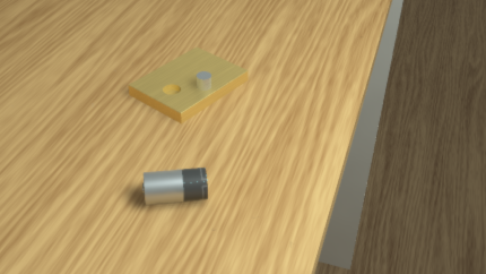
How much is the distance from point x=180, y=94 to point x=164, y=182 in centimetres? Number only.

13.9

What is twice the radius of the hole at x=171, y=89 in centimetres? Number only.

1.8

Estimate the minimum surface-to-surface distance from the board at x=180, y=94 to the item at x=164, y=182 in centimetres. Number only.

8.6

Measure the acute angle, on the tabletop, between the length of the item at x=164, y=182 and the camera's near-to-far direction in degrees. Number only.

80

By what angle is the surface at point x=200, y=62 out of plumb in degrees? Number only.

90

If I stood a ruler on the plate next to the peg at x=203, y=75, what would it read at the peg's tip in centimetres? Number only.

1.3

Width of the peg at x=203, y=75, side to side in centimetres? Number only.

1.5

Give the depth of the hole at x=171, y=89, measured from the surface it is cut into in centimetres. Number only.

0.7

